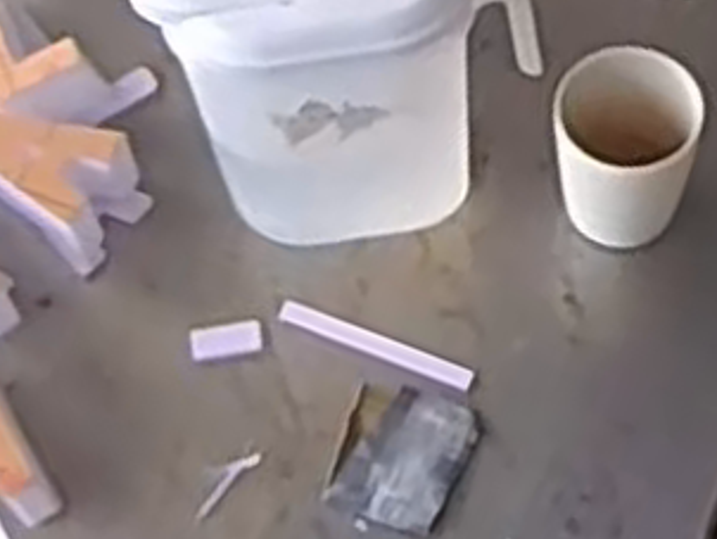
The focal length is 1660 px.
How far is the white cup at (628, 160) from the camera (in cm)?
85.4
